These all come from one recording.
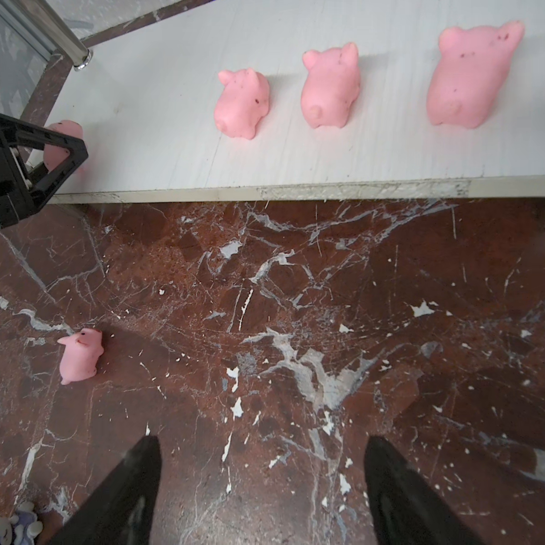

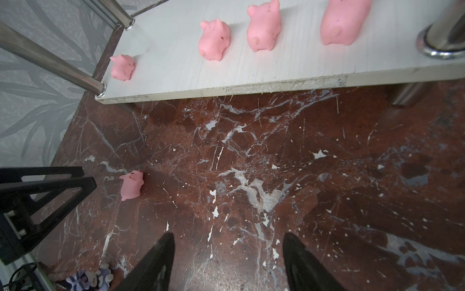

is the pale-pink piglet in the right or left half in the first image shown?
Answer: Left.
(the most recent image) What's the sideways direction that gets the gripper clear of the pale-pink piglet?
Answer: Right.
